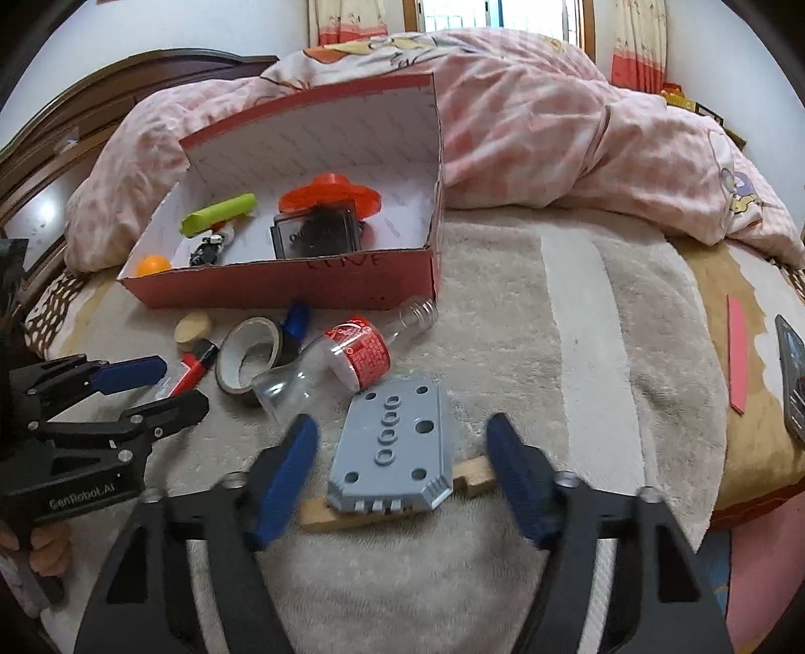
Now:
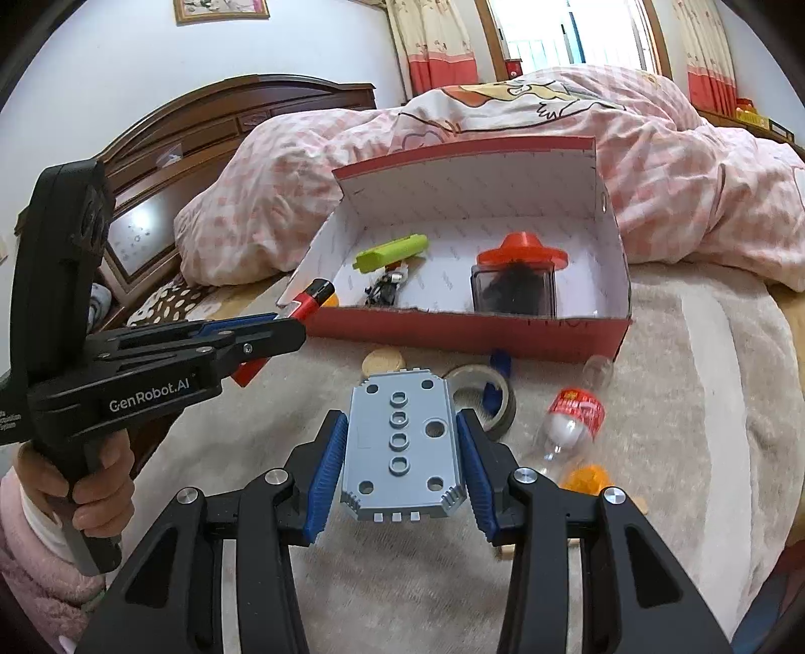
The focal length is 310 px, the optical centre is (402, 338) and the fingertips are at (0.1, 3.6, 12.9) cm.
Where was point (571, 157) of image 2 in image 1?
[406, 96]
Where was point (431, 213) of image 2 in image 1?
[270, 172]
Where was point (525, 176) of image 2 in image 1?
[359, 123]
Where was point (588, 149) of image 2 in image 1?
[426, 86]
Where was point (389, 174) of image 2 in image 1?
[227, 137]
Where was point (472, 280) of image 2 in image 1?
[272, 230]
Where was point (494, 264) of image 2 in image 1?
[296, 210]
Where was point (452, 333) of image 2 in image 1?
[249, 287]
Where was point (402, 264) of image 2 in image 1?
[227, 225]
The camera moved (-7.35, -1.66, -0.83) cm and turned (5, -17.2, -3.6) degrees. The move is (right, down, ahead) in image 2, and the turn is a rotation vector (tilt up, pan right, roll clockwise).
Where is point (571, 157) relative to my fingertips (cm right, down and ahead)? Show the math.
Match in image 1: (406, 96)
Lens distortion: too large to triangulate
Depth: about 20.8 cm
Right of the camera: about 14.9 cm
Down from the camera: about -15.9 cm
From the fingertips = (right, down, depth) - fingertips = (14.9, -15.9, 20.8) - (0.1, 3.6, 12.9) = (14.8, -19.5, 7.9) cm
Would the fingertips close on that exact spot? no
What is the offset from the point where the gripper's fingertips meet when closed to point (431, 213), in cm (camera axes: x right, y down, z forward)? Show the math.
Match in image 1: (270, 172)
Lens distortion: too large to triangulate
Depth: about 32.6 cm
Right of the camera: about 3.3 cm
Down from the camera: about -14.0 cm
From the fingertips = (right, down, depth) - fingertips = (3.3, -14.0, 32.6) - (0.1, 3.6, 12.9) = (3.2, -17.6, 19.7) cm
Would the fingertips close on that exact spot? no
